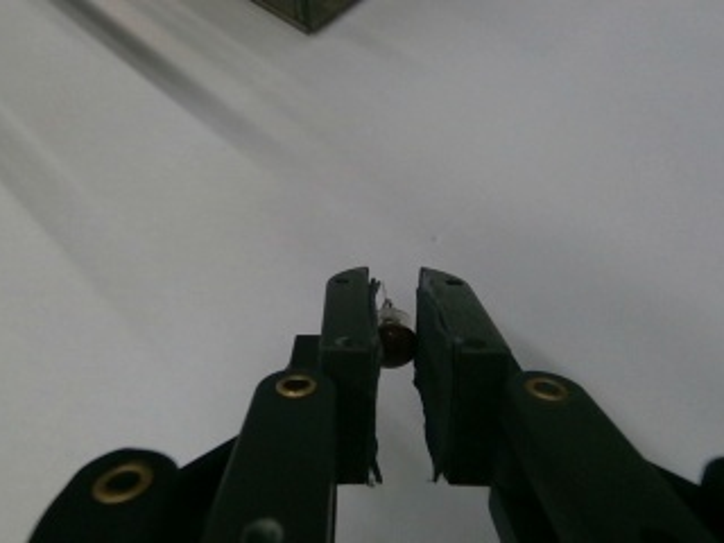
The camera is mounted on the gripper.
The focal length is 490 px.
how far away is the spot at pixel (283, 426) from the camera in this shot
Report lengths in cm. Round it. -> 6 centimetres
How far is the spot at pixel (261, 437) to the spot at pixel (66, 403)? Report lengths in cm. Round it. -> 10 centimetres
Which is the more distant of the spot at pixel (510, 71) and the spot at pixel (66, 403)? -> The spot at pixel (510, 71)
